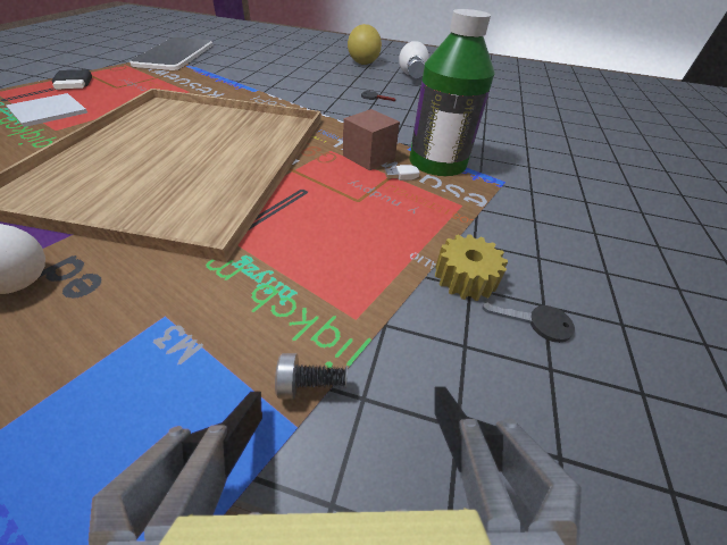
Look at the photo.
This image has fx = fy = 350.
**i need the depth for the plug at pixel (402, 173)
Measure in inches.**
13.2 inches.

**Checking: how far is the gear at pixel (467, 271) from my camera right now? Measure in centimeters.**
Close to 22.9 centimeters.

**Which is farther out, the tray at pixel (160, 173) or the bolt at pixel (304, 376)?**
Farther: the tray

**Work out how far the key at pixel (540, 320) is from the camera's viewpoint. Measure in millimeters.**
Looks like 226 millimeters.

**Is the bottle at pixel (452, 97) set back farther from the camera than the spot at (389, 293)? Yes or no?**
yes

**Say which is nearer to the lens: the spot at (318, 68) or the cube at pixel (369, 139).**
The cube at pixel (369, 139) is nearer the lens.

